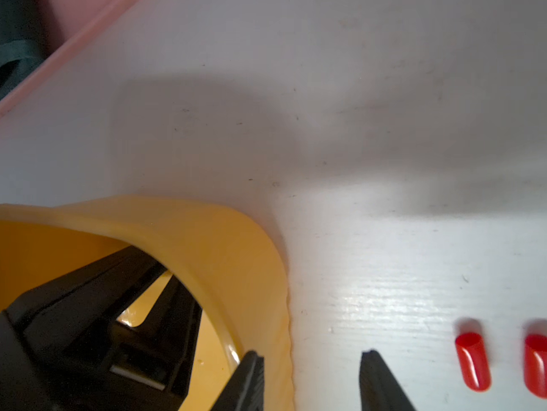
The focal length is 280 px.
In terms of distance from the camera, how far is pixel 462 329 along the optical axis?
12.5 cm

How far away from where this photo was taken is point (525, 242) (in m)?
0.105

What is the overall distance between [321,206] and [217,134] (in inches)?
2.59

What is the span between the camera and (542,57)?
0.290ft

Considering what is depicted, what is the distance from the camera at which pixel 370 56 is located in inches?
4.45

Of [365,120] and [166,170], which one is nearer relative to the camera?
[365,120]

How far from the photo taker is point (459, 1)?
0.312 feet

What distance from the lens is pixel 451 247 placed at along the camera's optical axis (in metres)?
0.118

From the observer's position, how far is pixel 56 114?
0.680 feet

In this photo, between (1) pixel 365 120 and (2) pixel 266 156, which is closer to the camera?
(1) pixel 365 120

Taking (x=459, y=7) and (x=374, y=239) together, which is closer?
(x=459, y=7)

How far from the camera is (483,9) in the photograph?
0.093m

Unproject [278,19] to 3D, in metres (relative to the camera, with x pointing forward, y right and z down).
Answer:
(0.126, 0.003, -0.077)

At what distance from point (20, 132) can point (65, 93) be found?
0.205ft

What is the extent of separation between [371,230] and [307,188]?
0.119ft

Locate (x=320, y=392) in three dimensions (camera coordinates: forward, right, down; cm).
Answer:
(17.2, 3.0, 10.6)

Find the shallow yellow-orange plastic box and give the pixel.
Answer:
(209, 233)

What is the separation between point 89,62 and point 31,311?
13.5 cm
